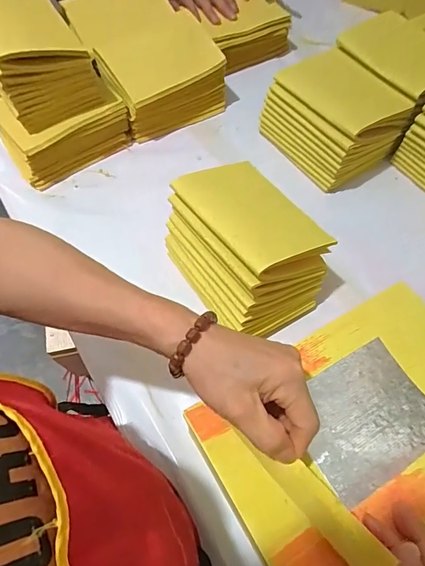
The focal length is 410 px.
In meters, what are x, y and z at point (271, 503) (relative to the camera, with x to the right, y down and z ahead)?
(0.052, 0.197, 0.364)

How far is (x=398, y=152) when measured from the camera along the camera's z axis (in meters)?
0.607

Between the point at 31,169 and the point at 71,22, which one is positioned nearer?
the point at 31,169

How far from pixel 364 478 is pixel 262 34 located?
0.709 meters

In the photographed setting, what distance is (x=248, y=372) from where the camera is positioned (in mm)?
253

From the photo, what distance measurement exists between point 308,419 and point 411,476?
0.105 metres

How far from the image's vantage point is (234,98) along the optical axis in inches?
27.84

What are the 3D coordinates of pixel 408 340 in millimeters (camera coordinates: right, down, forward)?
(165, 48, 342)

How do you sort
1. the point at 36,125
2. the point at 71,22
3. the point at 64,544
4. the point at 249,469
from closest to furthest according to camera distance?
the point at 64,544, the point at 249,469, the point at 36,125, the point at 71,22

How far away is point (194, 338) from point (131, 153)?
0.472 meters

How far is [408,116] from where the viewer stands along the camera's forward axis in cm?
54.9

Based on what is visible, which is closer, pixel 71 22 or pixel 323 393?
pixel 323 393

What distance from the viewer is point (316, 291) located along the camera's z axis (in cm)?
47.8

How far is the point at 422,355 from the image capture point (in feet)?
1.104

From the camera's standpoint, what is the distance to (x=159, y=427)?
0.433 metres

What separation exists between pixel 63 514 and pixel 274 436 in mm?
125

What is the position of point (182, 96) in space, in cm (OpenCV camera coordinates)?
(-4.6, -29.0, 63.9)

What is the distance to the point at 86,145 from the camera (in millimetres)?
610

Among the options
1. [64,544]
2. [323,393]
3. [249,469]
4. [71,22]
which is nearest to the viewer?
[64,544]

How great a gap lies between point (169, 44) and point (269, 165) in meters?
0.300

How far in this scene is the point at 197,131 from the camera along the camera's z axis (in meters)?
0.681

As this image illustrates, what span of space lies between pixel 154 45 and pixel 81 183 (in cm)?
30.0

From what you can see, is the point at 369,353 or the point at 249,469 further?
the point at 249,469
